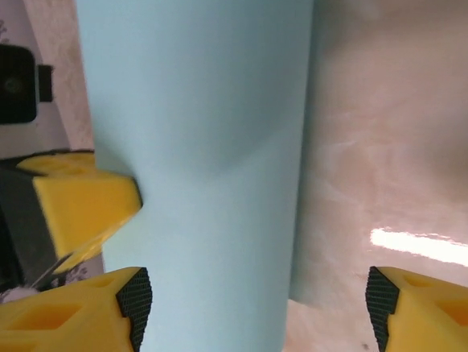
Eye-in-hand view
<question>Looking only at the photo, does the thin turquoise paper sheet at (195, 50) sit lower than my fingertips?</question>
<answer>No.</answer>
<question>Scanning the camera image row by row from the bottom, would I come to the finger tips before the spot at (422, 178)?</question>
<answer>Yes.</answer>
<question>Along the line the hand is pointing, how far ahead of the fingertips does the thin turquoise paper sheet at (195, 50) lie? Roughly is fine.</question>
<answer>About 2 in along the axis.</answer>
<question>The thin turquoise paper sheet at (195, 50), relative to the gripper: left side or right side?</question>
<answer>Easy: left.</answer>
